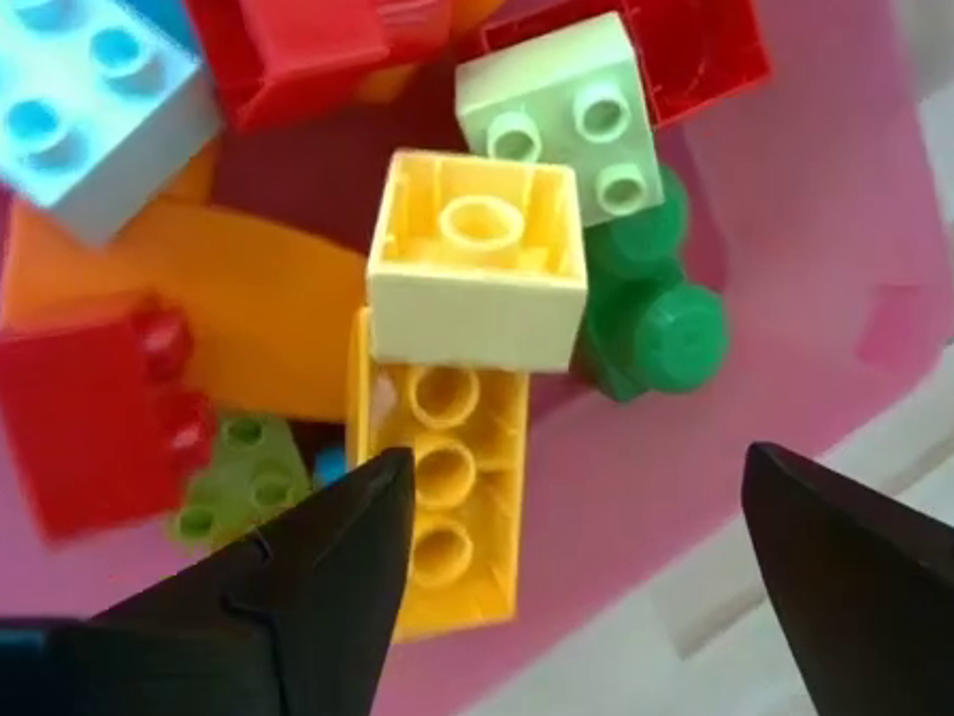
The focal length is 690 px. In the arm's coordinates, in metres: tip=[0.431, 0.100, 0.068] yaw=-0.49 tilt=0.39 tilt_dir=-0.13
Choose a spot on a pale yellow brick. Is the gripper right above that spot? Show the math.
Pale yellow brick: pixel (478, 263)
Spot straight below the gripper: (526, 422)
Error right in the picture ~ -0.015 m
Error up in the picture ~ 0.033 m
Picture right, in the arm's axes = (cos(yaw), sin(yaw)) = (cos(-0.49), sin(-0.49)) = (0.882, -0.471)
Picture up, in the arm's axes = (-sin(yaw), cos(yaw)) = (0.471, 0.882)
Move = error right * picture right + error up * picture up = -0.015 * (0.882, -0.471) + 0.033 * (0.471, 0.882) = (0.002, 0.036) m
Goal = tip + move = (0.431, 0.100) + (0.002, 0.036) = (0.433, 0.136) m
Distance to move = sqrt(0.002**2 + 0.036**2) = 0.036 m
Lined up (within 0.02 m)? 0.036 >= 0.02, so no
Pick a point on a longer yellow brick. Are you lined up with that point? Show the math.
Longer yellow brick: pixel (437, 474)
Spot straight below the gripper: (526, 422)
Error right in the picture ~ -0.018 m
Error up in the picture ~ -0.009 m
Picture right, in the arm's axes = (cos(yaw), sin(yaw)) = (cos(-0.49), sin(-0.49)) = (0.882, -0.471)
Picture up, in the arm's axes = (-sin(yaw), cos(yaw)) = (0.471, 0.882)
Move = error right * picture right + error up * picture up = -0.018 * (0.882, -0.471) + (-0.009) * (0.471, 0.882) = (-0.020, 0.001) m
Goal = tip + move = (0.431, 0.100) + (-0.020, 0.001) = (0.411, 0.101) m
Distance to move = sqrt((-0.020)**2 + 0.001**2) = 0.02002 m
Lined up (within 0.02 m)? 0.02002 >= 0.02, so no
